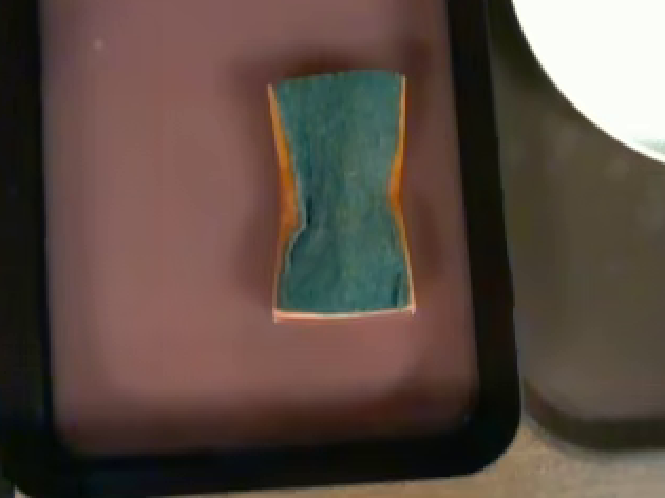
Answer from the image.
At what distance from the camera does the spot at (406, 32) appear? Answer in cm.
29 cm

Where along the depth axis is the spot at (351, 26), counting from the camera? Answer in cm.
29 cm

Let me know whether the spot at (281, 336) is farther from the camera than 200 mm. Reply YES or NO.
YES

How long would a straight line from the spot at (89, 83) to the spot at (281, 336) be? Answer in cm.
13 cm

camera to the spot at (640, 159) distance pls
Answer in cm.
29 cm

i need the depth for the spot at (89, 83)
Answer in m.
0.29 m

